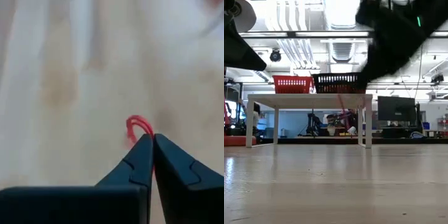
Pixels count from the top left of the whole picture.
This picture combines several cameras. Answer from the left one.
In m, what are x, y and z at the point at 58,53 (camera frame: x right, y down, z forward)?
(-0.067, -0.075, 0.269)

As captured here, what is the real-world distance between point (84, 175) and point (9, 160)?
7.1cm

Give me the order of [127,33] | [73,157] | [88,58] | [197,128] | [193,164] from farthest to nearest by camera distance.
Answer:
[127,33], [88,58], [197,128], [73,157], [193,164]

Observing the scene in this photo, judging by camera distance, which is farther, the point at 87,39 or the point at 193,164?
the point at 87,39

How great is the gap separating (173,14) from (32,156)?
0.29 metres

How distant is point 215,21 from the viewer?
0.32 meters

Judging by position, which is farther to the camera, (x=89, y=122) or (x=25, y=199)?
(x=89, y=122)

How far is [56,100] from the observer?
0.24 m

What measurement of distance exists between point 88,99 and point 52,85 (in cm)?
4.5

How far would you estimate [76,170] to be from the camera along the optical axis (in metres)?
0.20

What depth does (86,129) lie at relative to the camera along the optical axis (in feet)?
0.73

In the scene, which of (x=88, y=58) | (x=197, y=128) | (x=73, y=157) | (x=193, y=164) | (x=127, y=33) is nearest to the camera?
(x=193, y=164)

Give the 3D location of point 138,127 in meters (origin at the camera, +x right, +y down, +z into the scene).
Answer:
(0.031, 0.017, 0.229)

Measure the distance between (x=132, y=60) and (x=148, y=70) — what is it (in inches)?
1.00

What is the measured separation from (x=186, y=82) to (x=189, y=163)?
21.3 centimetres

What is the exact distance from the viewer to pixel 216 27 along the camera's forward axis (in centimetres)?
31.7

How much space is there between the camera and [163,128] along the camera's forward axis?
0.754ft

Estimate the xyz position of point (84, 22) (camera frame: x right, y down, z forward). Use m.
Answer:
(-0.039, -0.129, 0.298)

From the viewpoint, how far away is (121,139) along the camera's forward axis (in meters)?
0.22

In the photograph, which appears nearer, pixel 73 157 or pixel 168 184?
pixel 168 184

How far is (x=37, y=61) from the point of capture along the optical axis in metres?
0.26

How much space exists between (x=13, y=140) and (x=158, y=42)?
0.732ft

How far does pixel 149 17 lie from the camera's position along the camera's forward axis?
31.4 cm
